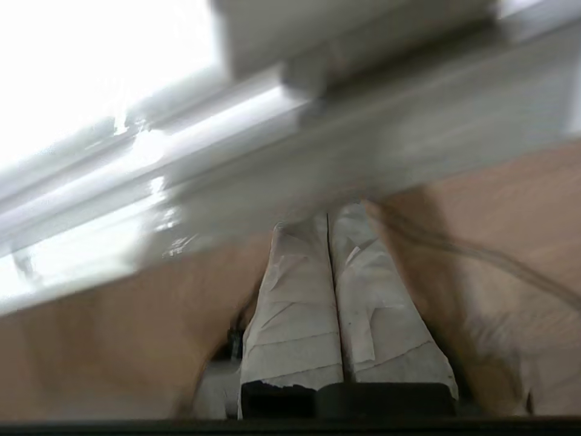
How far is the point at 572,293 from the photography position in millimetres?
670

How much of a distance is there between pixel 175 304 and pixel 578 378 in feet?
2.80

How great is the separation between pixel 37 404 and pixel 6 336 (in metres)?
0.28

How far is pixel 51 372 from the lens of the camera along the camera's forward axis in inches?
46.70

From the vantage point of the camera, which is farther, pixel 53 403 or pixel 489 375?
pixel 53 403

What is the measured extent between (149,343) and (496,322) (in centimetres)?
82.1

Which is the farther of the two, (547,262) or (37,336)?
(37,336)

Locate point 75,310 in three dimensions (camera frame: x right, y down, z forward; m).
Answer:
(-0.577, 0.249, 1.036)

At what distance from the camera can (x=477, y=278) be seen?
70.1 cm

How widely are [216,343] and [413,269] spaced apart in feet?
1.68

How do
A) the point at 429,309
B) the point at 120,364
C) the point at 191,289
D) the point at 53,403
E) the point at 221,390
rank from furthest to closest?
the point at 53,403
the point at 120,364
the point at 191,289
the point at 429,309
the point at 221,390

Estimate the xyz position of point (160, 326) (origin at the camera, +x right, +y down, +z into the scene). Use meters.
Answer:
(-0.326, 0.272, 0.975)

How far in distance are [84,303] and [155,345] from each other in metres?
0.22

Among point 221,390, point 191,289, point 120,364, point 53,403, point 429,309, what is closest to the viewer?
point 221,390

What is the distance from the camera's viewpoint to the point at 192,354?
0.99 metres

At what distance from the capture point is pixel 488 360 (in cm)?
75.9

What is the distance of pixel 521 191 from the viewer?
623 millimetres

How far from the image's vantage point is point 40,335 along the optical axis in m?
1.12

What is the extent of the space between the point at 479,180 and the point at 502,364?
381 mm

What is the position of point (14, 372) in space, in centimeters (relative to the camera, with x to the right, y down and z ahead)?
(-88.9, 49.7, 123.9)

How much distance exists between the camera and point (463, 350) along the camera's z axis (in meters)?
0.77

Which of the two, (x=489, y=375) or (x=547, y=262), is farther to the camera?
(x=489, y=375)

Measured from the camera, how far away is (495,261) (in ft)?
2.23
